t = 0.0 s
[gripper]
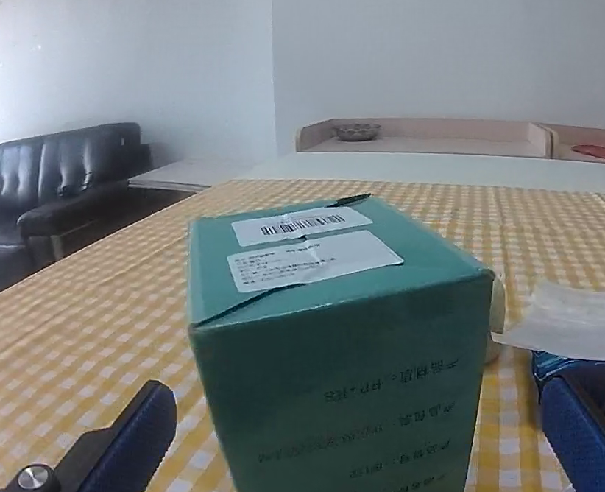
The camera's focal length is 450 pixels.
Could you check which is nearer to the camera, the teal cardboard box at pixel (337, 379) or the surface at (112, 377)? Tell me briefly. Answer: The teal cardboard box at pixel (337, 379) is nearer the lens.
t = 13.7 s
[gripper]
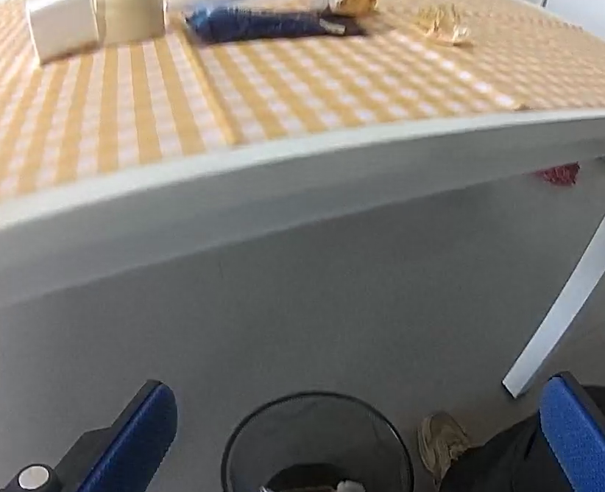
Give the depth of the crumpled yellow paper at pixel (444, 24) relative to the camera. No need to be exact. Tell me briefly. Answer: 37 cm, roughly.
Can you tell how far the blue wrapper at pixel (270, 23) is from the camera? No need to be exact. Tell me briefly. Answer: 35 cm or so.
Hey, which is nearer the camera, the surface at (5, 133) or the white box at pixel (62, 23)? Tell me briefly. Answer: The surface at (5, 133).
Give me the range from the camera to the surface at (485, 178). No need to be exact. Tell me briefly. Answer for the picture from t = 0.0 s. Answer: Its depth is about 85 cm.
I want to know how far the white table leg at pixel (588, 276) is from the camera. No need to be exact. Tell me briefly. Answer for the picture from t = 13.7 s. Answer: Looks like 65 cm.
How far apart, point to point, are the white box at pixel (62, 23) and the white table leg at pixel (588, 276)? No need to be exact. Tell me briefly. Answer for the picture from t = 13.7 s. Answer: My estimate is 80 cm.
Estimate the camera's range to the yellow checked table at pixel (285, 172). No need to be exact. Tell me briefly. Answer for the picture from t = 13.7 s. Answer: That's 21 cm.
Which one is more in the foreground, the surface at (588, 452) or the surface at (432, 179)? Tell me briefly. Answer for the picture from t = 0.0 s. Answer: That's the surface at (588, 452).
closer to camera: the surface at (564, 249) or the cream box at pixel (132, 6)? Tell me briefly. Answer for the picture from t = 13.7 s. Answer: The cream box at pixel (132, 6) is closer to the camera.
